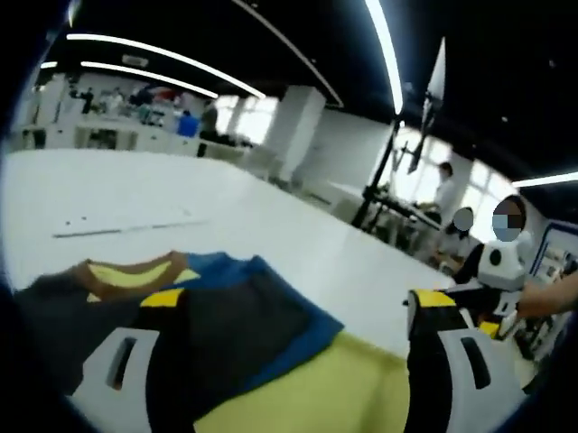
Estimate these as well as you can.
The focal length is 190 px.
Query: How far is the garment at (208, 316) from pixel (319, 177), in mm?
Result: 4716mm.
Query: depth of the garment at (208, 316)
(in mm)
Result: 136mm.
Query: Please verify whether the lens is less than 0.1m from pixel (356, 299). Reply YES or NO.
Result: NO.
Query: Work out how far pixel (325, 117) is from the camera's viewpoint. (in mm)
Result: 4638mm.
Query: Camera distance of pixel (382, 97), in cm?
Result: 321.4cm.
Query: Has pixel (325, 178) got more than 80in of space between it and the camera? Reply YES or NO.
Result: YES.
